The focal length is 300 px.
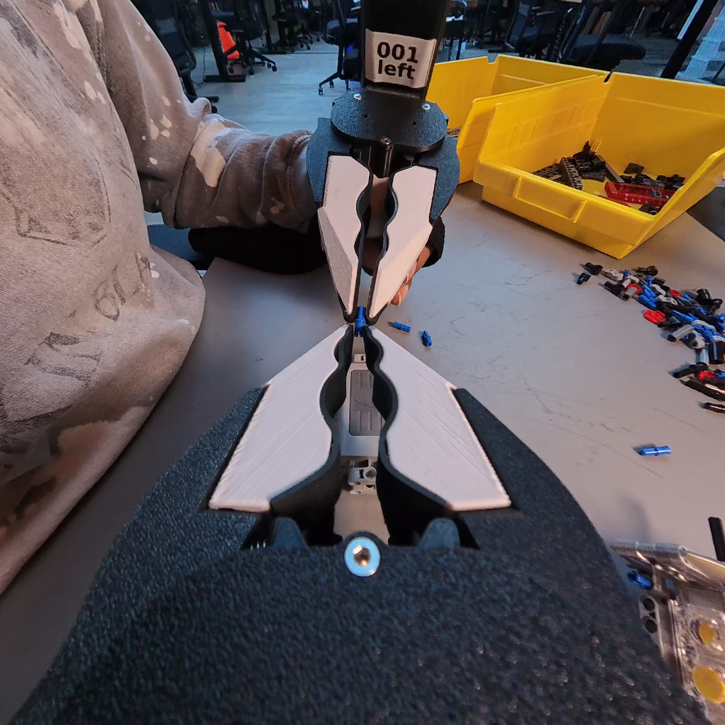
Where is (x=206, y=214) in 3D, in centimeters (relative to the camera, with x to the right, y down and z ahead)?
(-16.5, -15.7, 32.3)

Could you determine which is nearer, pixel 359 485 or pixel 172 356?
pixel 359 485

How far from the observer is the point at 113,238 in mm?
196

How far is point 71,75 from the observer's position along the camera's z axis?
18.1 cm

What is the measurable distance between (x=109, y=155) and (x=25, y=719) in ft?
0.890

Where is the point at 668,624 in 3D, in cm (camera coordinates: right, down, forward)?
(13.2, 11.3, 13.1)

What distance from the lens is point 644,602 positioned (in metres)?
0.138

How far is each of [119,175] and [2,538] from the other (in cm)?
22.4

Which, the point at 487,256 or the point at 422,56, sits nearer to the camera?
the point at 422,56

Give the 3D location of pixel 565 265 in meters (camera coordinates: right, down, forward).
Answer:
(0.216, -0.103, 0.324)

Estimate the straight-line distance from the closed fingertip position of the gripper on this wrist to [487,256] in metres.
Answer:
0.252

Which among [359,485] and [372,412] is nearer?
[372,412]

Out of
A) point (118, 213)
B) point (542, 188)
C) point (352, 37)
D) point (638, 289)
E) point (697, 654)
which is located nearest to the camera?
point (697, 654)

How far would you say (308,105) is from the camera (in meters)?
3.263

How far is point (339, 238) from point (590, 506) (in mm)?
208

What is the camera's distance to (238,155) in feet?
0.952

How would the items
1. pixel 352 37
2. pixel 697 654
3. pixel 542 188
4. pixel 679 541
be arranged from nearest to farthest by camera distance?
pixel 697 654 → pixel 679 541 → pixel 542 188 → pixel 352 37

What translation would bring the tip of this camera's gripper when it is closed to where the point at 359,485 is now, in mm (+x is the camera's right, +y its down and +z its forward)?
(-2, 85, 22)

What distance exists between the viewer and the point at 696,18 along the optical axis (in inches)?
77.24

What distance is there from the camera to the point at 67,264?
16.7 cm

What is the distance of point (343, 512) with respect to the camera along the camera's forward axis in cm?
17.6

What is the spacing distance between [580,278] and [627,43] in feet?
9.926

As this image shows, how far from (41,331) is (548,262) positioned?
414 millimetres

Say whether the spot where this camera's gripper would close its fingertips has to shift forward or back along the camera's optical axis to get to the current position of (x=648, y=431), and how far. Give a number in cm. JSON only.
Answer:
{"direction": "forward", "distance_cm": 5.2}

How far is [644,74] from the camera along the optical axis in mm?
3356

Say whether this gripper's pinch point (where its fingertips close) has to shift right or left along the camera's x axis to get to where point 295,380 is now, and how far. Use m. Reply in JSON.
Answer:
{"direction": "left", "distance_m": 0.022}

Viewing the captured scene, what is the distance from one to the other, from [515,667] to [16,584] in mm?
241
